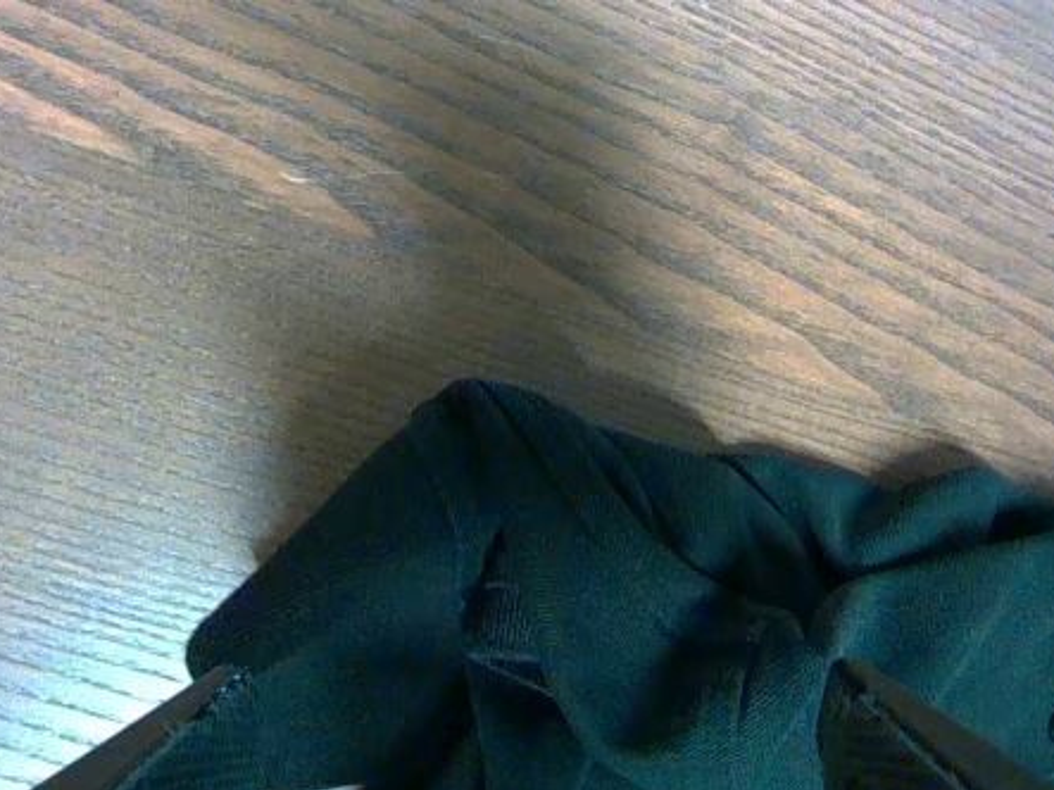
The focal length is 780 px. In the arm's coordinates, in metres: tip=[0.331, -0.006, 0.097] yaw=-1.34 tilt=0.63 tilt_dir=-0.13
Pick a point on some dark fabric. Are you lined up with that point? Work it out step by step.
Dark fabric: pixel (553, 617)
Spot straight below the gripper: (424, 622)
Offset right in the picture: about 0.030 m
Offset up in the picture: about 0.001 m
Picture right, in the arm's axes = (cos(yaw), sin(yaw)) = (cos(-1.34), sin(-1.34)) = (0.229, -0.973)
Picture up, in the arm's axes = (-sin(yaw), cos(yaw)) = (0.973, 0.229)
Move = offset right * picture right + offset up * picture up = 0.030 * (0.229, -0.973) + 0.001 * (0.973, 0.229) = (0.008, -0.029) m
New position = tip + move = (0.331, -0.006) + (0.008, -0.029) = (0.339, -0.035) m
Distance to move = sqrt(0.008^2 + (-0.029)^2) = 0.030 m
Lined up (within 0.02 m)? 0.030 >= 0.02, so no
